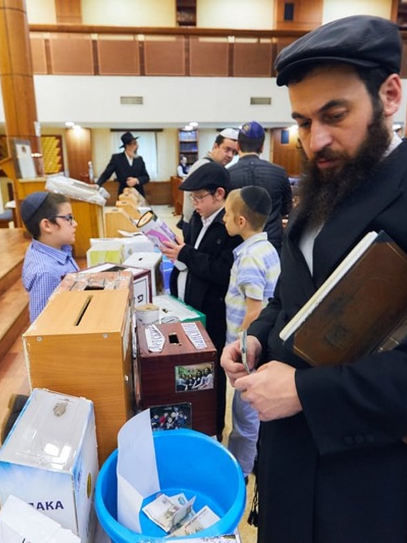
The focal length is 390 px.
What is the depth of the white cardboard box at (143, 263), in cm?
230.1
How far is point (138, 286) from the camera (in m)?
1.893
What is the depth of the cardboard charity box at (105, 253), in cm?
243.0
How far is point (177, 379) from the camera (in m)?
1.320
